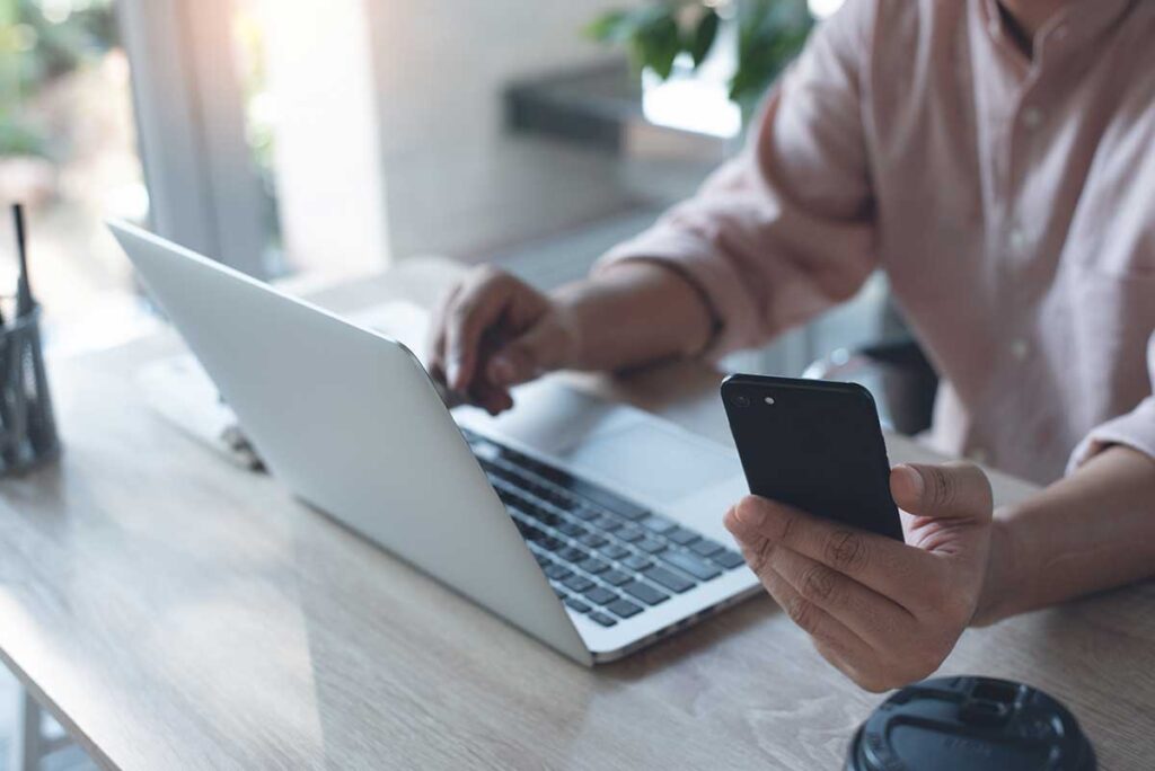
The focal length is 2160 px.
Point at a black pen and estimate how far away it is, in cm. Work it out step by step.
Location: (23, 263)
Opposite edges: (17, 203), (26, 315)
Span in the image = √((26 − 17)² + (315 − 203)²) = 112 px
Real span ≈ 6.5 cm
Depth = focal length × real span / span in the image = 2160 × 6.5 / 112 = 125.4 cm
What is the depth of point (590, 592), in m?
1.083
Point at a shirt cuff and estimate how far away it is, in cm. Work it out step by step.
Location: (702, 280)
Opposite edges: (638, 236), (757, 336)
Span in the image = √((757 − 638)² + (336 − 236)²) = 155 px
Real span ≈ 10.4 cm
Depth = focal length × real span / span in the image = 2160 × 10.4 / 155 = 144.9 cm
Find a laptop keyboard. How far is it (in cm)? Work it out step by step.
Location: (598, 538)
Opposite edges: (463, 432), (688, 588)
Span in the image = √((688 − 463)² + (588 − 432)²) = 274 px
Real span ≈ 14.4 cm
Depth = focal length × real span / span in the image = 2160 × 14.4 / 274 = 113.5 cm
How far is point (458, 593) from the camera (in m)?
1.115
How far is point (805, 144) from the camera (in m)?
1.481
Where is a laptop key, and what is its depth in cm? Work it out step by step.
Location: (607, 498)
Opposite edges: (569, 481), (643, 516)
Span in the image = √((643 − 569)² + (516 − 481)²) = 82 px
Real span ≈ 4.5 cm
Depth = focal length × real span / span in the image = 2160 × 4.5 / 82 = 118.5 cm
